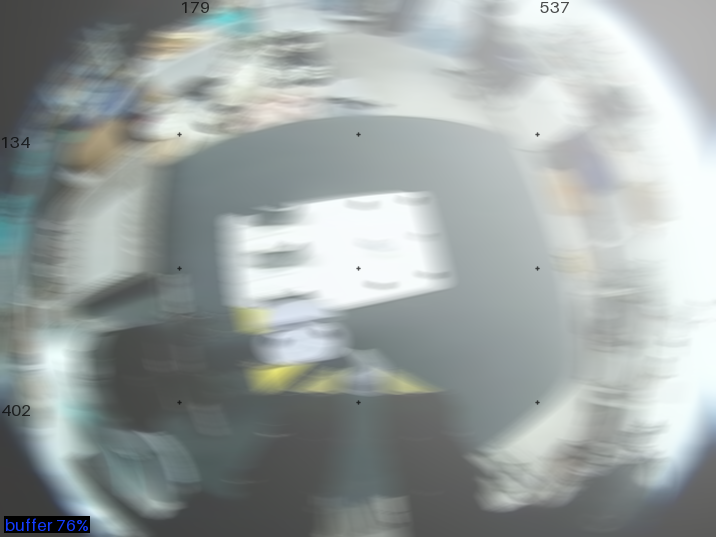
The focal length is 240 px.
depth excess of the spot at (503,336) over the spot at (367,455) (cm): 7
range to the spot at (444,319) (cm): 35
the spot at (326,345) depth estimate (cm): 15
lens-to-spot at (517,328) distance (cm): 37
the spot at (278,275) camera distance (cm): 31
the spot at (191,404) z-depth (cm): 13
